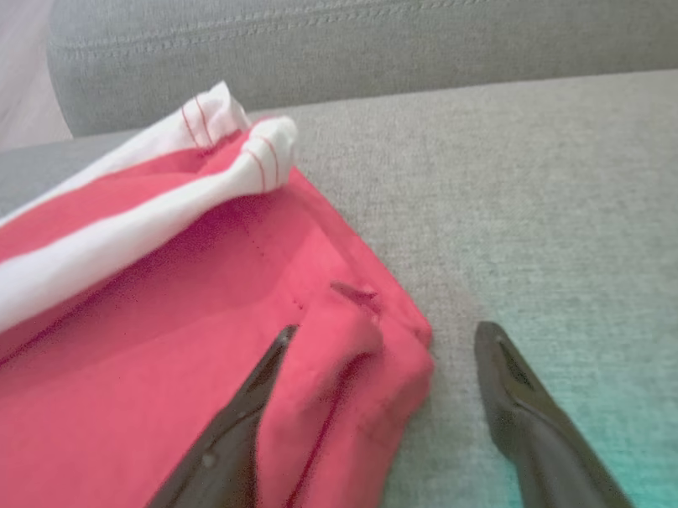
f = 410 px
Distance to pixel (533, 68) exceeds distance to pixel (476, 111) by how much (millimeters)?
About 122mm

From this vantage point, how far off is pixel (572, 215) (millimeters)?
About 117mm

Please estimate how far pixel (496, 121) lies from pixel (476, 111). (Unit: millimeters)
About 9mm

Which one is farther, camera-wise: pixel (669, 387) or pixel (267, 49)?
Pixel (267, 49)

